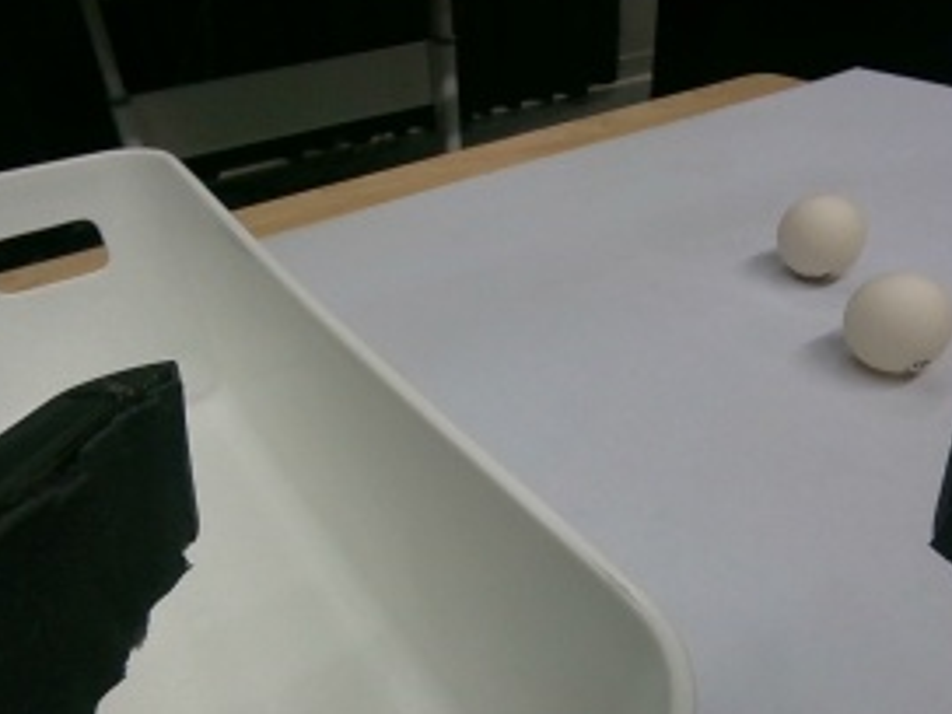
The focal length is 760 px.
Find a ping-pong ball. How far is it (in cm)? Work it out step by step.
Position in the image: (897, 313)
Opposite edges: (899, 274), (899, 372)
Size in the image = 372 - 274 = 98 px
Real size ~ 3.8 cm
Depth = focal length * real size / size in the image = 760 * 3.8 / 98 = 29.5 cm
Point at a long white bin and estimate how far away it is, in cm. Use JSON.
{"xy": [404, 638], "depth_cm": 20.6}
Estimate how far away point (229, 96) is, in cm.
170.9
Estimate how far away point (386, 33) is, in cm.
206.8
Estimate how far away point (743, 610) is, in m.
0.22
